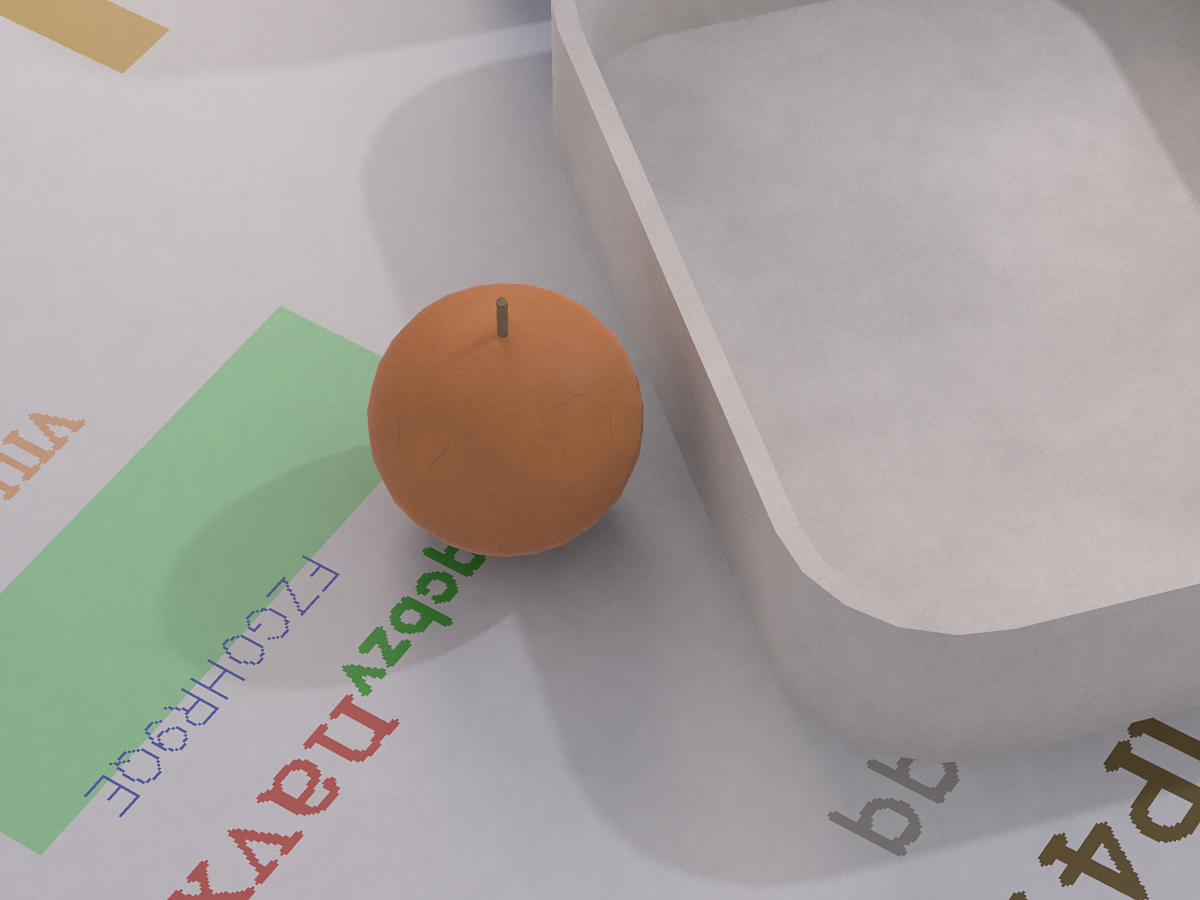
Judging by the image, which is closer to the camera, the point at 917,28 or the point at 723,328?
the point at 723,328

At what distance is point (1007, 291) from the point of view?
34.47 inches

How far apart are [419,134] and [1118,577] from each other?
0.216 m

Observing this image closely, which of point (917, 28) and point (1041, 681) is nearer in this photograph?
point (1041, 681)

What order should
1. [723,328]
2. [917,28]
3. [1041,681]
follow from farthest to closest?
[917,28]
[723,328]
[1041,681]

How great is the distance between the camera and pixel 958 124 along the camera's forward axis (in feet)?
2.995

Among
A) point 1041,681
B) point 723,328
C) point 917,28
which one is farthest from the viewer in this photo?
point 917,28

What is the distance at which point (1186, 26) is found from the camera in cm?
93.6

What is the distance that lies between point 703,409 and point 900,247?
96 mm

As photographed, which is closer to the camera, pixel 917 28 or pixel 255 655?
pixel 255 655

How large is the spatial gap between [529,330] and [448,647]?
7.3cm

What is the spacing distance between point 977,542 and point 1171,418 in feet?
0.198

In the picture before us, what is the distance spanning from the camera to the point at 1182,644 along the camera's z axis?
2.555 ft

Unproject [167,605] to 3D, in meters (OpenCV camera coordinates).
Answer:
(-0.097, 0.035, 0.817)

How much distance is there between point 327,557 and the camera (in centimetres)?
82.6

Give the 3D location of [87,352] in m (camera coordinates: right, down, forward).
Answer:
(-0.121, -0.023, 0.867)

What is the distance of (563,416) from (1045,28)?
0.216m

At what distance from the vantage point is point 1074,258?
883mm

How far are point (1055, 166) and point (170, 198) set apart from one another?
218 mm

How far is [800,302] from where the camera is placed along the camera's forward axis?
0.873 m

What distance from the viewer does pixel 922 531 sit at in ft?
2.713

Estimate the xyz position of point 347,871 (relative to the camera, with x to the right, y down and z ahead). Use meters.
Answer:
(-0.053, 0.089, 0.771)

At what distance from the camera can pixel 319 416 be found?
0.854m
